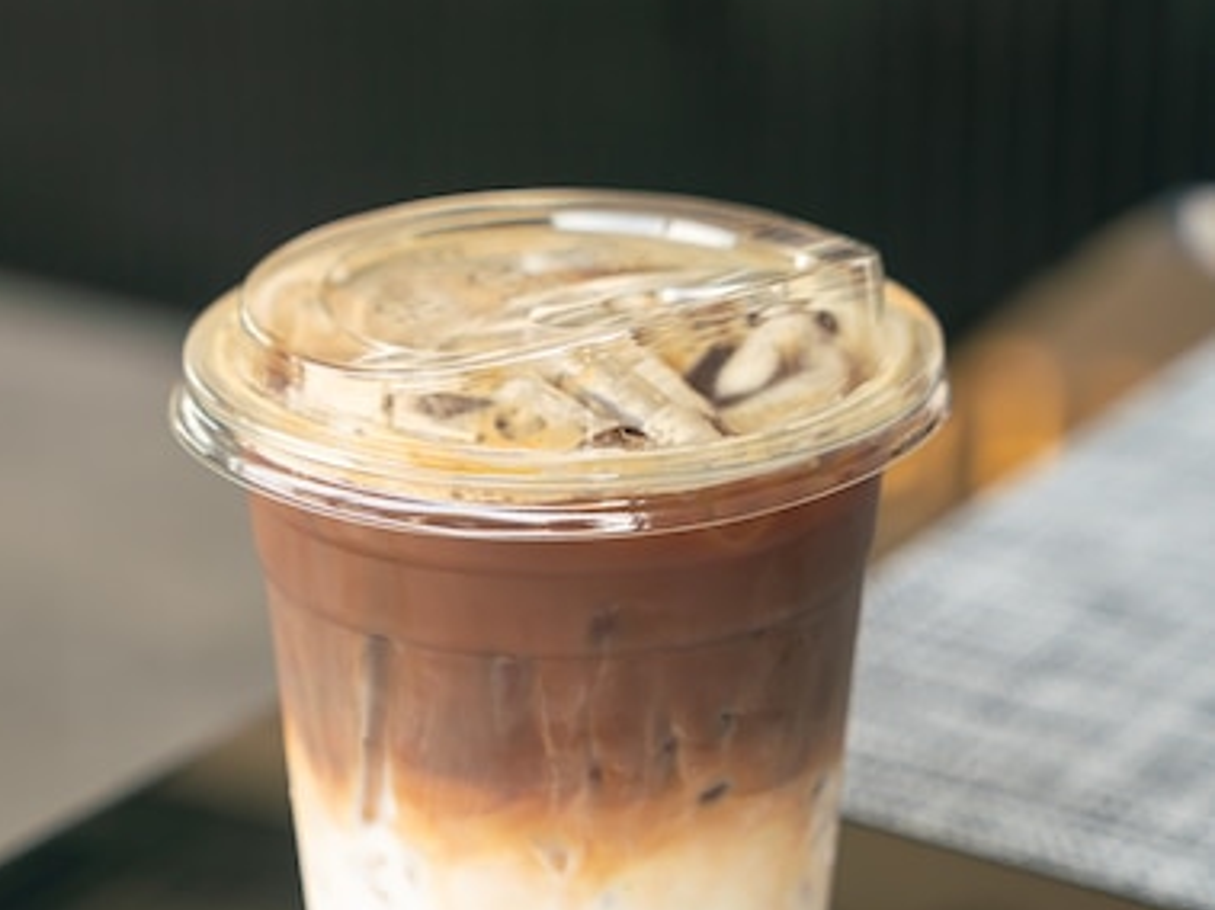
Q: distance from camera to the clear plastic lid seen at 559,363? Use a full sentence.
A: The clear plastic lid seen at 559,363 appears at a camera distance of 50.6 cm.
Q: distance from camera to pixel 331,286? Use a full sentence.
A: Pixel 331,286 appears at a camera distance of 54.3 cm.
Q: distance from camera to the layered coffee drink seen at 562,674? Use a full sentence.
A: The layered coffee drink seen at 562,674 appears at a camera distance of 50.9 cm.
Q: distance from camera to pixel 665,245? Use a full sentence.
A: Pixel 665,245 appears at a camera distance of 56.3 cm.
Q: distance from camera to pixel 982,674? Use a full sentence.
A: Pixel 982,674 appears at a camera distance of 71.2 cm.
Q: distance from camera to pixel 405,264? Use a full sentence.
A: Pixel 405,264 appears at a camera distance of 55.3 cm.
